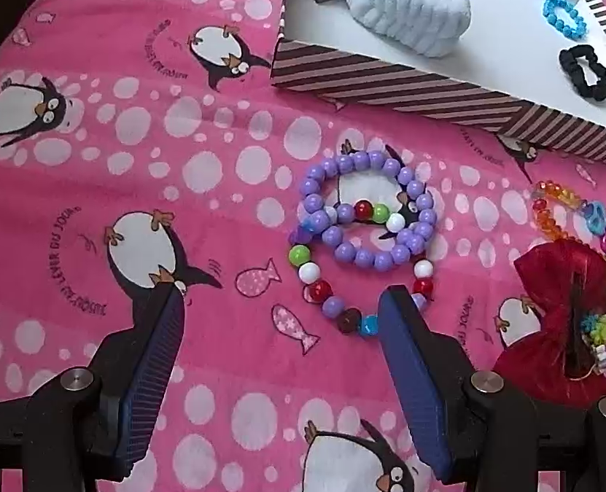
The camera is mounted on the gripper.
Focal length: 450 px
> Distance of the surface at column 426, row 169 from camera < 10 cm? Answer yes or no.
No
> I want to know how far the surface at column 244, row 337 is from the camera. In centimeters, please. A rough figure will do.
The range from the camera to the surface at column 244, row 337 is 19 cm.
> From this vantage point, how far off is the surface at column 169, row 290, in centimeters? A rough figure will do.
The camera sees the surface at column 169, row 290 at a depth of 11 cm.
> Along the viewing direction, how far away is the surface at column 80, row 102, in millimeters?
In camera coordinates, the surface at column 80, row 102 has a depth of 205 mm.
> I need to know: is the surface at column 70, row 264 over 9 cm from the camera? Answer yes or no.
Yes
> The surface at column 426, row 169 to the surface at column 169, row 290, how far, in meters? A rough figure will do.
The distance separating the surface at column 426, row 169 and the surface at column 169, row 290 is roughly 0.17 m.
